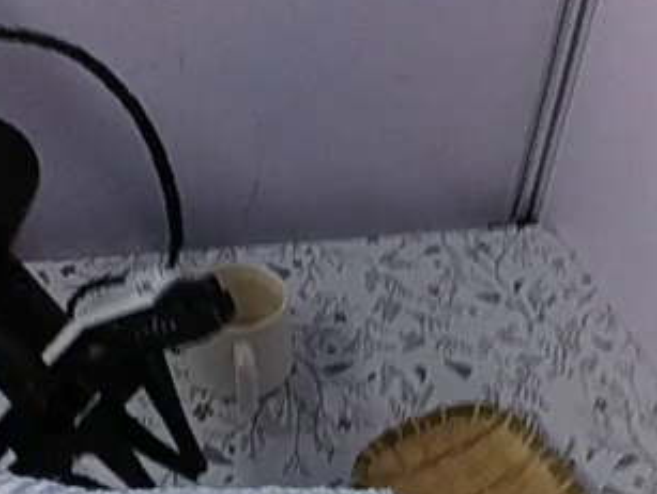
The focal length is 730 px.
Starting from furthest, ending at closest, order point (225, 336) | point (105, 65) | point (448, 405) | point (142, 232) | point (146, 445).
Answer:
point (142, 232) > point (105, 65) > point (448, 405) > point (225, 336) > point (146, 445)

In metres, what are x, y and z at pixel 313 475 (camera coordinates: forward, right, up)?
(0.587, -0.016, -0.189)

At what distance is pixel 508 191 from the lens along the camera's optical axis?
93.7 cm

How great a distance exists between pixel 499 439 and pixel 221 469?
0.236 metres

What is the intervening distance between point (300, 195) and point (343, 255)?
10.2 cm

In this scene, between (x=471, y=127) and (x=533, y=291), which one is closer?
(x=533, y=291)

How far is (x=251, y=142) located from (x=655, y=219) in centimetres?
45.0

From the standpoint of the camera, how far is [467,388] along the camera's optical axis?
675 millimetres

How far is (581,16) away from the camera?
0.770 meters

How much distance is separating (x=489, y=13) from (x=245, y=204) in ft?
1.184

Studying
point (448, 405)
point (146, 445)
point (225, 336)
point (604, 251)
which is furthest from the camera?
point (604, 251)

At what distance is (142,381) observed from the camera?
390mm

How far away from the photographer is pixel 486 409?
61.0cm

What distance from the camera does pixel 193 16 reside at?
0.718m

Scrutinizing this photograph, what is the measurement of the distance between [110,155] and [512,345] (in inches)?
19.03

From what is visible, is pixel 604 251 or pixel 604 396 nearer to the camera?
pixel 604 396

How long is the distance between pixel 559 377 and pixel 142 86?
527 mm

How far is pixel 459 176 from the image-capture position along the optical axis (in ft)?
2.975

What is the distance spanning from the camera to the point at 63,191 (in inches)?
31.79

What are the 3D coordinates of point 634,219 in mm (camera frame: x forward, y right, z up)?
(722, 322, 29)

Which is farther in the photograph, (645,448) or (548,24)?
(548,24)

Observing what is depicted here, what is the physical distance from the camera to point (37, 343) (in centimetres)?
34.7

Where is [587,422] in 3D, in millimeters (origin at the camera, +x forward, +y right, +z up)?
(641, 239, -167)
